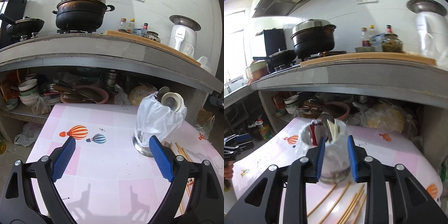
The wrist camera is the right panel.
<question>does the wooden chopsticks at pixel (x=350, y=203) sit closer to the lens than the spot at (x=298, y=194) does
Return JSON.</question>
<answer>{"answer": false}</answer>
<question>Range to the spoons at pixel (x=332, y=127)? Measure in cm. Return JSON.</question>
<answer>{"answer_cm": 21.9}</answer>
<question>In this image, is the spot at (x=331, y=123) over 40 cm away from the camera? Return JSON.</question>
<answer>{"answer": false}</answer>
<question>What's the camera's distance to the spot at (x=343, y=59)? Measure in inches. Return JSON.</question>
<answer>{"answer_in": 10.6}</answer>
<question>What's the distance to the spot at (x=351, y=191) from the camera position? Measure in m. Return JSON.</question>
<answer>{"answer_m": 0.231}</answer>
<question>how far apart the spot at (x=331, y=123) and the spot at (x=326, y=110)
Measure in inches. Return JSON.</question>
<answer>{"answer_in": 18.4}</answer>
